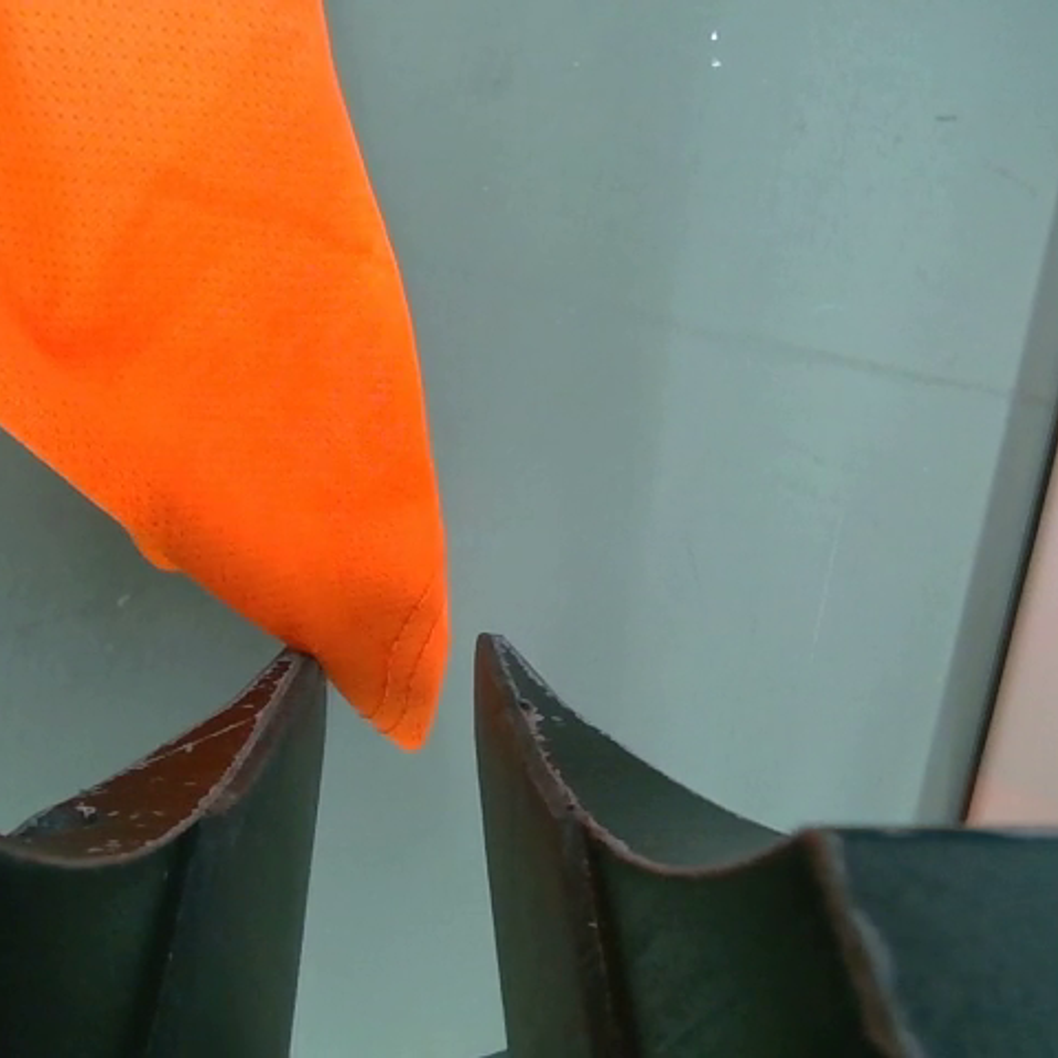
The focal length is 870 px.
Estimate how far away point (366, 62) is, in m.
0.150
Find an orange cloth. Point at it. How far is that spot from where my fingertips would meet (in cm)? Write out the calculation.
Where the fingertips would meet: at (399, 653), depth ~ 14.9 cm
Orange cloth: at (95, 203), depth ~ 12.3 cm
Ahead = object depth - fingertip depth = 12.3 - 14.9 = -2.6 cm
Right of the fingertips ~ -4.3 cm
Down from the fingertips ~ -6.8 cm
Straight-line distance = sqrt(ahead**2 + right**2 + down**2) = sqrt((-2.6)**2 + (-4.3)**2 + (-6.8)**2) = 8.5 cm
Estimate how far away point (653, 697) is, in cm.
21.5
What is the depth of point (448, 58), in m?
0.157
